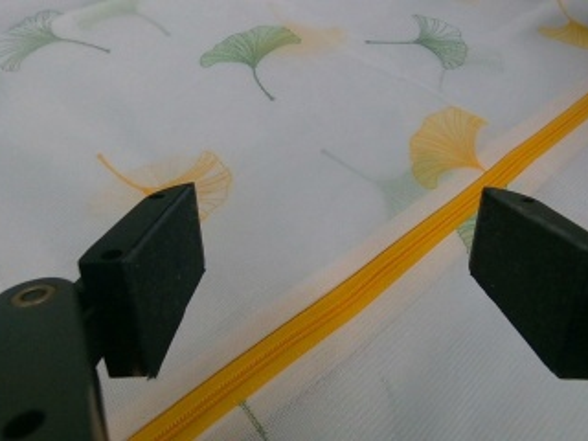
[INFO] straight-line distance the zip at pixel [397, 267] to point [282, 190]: 5.8cm
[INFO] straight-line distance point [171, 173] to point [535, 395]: 16.1cm
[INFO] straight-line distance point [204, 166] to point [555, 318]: 14.3cm
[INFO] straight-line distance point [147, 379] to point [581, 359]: 11.7cm
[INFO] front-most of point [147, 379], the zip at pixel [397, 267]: point [147, 379]
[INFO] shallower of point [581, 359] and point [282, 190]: point [581, 359]
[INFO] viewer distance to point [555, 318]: 7.6cm
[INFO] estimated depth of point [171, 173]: 17.5cm
